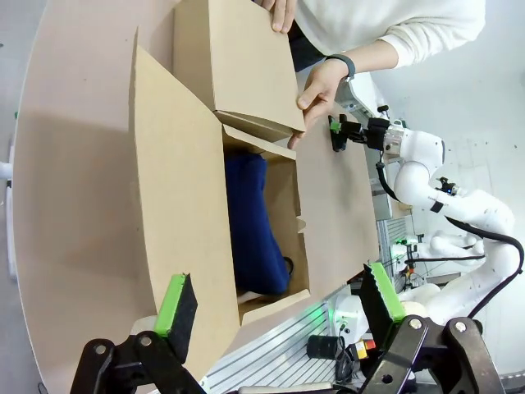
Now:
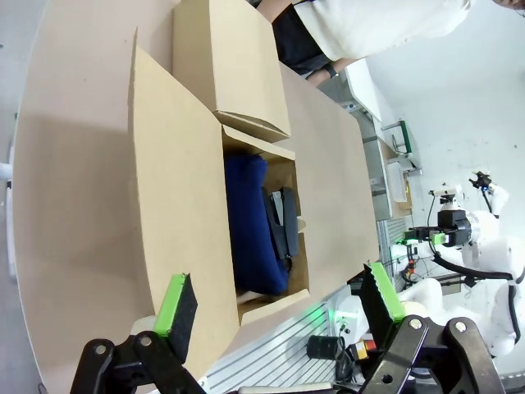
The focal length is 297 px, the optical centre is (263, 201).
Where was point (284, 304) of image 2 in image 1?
[284, 304]
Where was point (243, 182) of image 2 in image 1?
[243, 182]
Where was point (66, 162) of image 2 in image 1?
[66, 162]
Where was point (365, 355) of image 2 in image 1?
[365, 355]
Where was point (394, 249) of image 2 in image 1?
[393, 249]
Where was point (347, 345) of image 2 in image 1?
[347, 345]
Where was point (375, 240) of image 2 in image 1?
[375, 239]
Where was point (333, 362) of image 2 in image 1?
[333, 362]
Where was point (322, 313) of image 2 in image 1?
[322, 312]
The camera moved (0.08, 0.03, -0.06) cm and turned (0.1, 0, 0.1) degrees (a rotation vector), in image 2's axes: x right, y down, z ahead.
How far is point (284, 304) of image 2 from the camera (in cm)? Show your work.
In image 1: (284, 304)
Lens distortion: small
Without the rotation = (284, 304) rotated by (-0.1, 0, -0.1) degrees = (284, 305)
Shift in y = 305 - 304 = 1 px, too small to triangulate
Depth by eye: about 41.2 cm
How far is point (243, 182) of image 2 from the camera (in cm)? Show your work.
In image 1: (243, 182)
Lens distortion: small
Without the rotation = (243, 182) rotated by (-0.1, 0, -0.1) degrees = (243, 183)
Shift in y = 183 - 182 = 1 px, too small to triangulate
Depth by eye: about 40.8 cm
